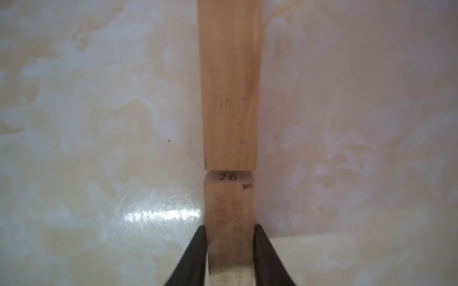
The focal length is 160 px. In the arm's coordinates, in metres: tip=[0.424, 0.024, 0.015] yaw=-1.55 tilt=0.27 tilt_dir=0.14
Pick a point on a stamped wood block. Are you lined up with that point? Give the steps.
Stamped wood block: pixel (229, 197)
Where the gripper would land: (227, 234)
Error right in the picture ≈ 0.002 m
Error up in the picture ≈ 0.030 m
Picture right, in the arm's axes = (cos(yaw), sin(yaw)) = (cos(-1.55), sin(-1.55)) = (0.021, -1.000)
Picture up, in the arm's axes = (-sin(yaw), cos(yaw)) = (1.000, 0.021)
Move = error right × picture right + error up × picture up = 0.002 × (0.021, -1.000) + 0.030 × (1.000, 0.021) = (0.030, -0.001) m
Target = tip + move = (0.424, 0.024) + (0.030, -0.001) = (0.454, 0.023) m
Length of the move = √(0.030² + (-0.001)²) = 0.030 m
Lined up (within 0.02 m)? 0.030 ≥ 0.02, so no
